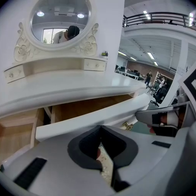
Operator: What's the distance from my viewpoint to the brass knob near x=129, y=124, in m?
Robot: 0.149
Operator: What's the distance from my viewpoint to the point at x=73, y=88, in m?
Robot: 0.111
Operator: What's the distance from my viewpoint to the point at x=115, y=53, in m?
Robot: 0.537
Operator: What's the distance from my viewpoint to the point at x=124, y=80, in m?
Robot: 0.236
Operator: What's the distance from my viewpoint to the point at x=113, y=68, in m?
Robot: 0.638
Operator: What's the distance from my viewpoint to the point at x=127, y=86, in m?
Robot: 0.173
